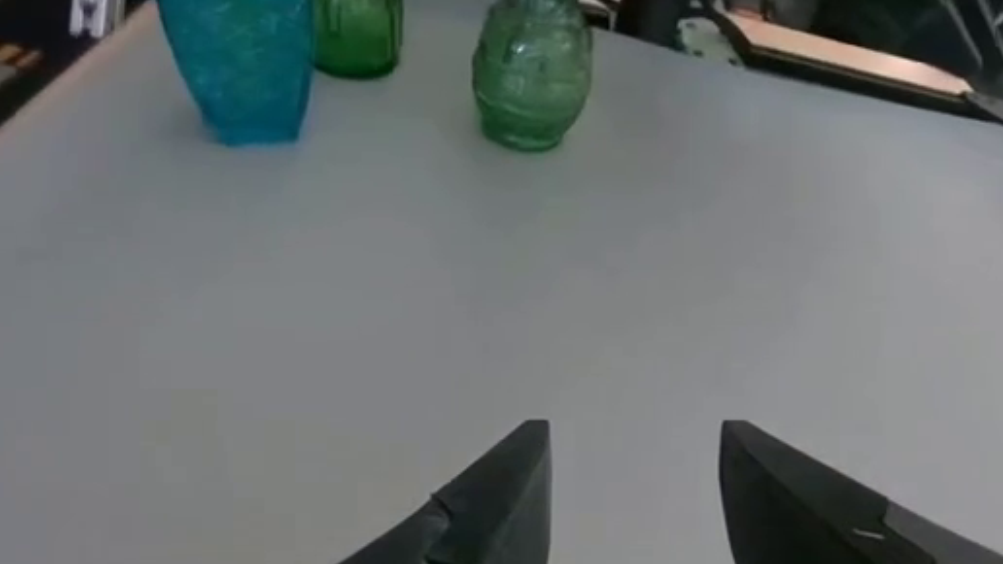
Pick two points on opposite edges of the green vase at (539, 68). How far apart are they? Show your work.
True span: about 7.0 cm
Edge pixels: (473, 68), (589, 68)
Span in pixels = 589 - 473 = 116 px
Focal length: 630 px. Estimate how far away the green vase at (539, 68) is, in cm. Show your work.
Distance = focal length * true span / span in pixels = 630 * 7.0 / 116 = 38.0 cm
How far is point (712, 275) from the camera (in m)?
0.368
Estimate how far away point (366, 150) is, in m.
0.374
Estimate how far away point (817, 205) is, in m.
0.443
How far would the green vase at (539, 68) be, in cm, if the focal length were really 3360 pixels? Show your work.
Distance = focal length * true span / span in pixels = 3360 * 7.0 / 116 = 202.8 cm
